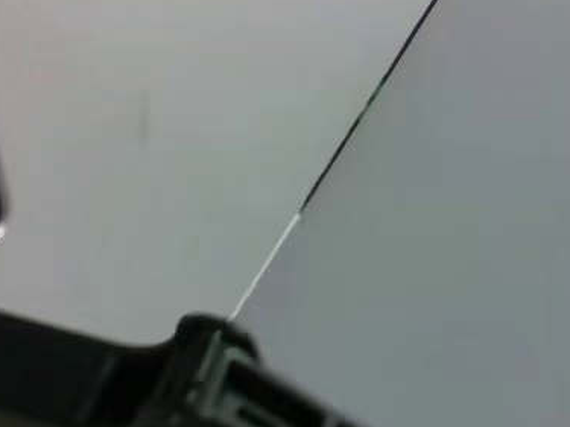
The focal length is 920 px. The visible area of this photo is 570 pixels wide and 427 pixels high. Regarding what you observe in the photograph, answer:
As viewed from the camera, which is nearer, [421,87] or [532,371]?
[532,371]

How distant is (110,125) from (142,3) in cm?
9.5

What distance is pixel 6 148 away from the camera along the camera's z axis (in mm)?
678

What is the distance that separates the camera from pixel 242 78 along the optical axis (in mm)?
776

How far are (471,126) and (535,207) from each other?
11.4cm

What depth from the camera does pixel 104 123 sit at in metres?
0.715

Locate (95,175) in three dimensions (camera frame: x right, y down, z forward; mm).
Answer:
(-143, -28, 716)

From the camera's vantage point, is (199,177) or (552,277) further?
(199,177)

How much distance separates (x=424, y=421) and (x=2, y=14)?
0.406 metres

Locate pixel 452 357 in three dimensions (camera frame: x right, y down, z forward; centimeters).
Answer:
(11.8, 10.2, 64.0)

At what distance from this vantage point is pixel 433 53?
32.99 inches

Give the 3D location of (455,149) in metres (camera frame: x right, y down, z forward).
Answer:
(0.140, -0.053, 0.753)

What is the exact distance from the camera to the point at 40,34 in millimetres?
682

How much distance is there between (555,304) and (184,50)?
35.0 cm

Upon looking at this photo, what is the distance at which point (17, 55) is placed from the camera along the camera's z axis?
2.218ft

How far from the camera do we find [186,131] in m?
0.753

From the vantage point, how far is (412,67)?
84.4 centimetres

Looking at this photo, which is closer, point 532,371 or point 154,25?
point 532,371

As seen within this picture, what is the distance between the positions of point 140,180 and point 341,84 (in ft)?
0.694

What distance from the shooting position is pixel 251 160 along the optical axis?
2.591ft

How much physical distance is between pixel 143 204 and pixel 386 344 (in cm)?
22.2
